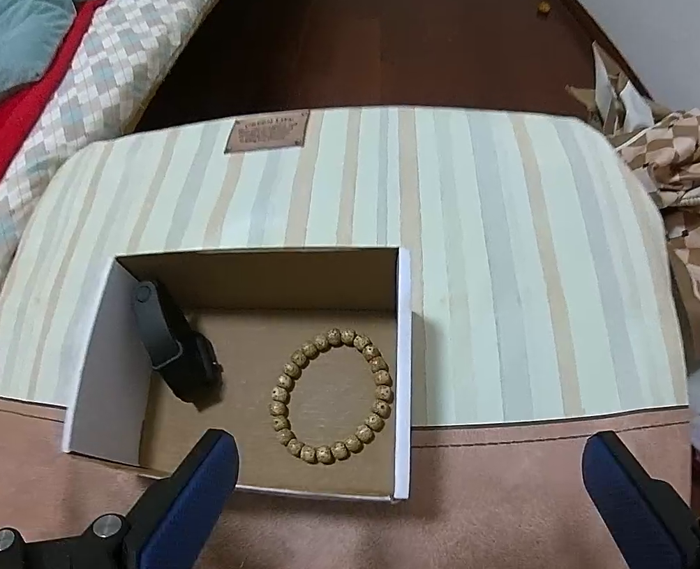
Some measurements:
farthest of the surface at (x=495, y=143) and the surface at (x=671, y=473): surface at (x=495, y=143)
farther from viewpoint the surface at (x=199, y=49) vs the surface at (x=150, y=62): surface at (x=199, y=49)
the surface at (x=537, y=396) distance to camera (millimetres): 236
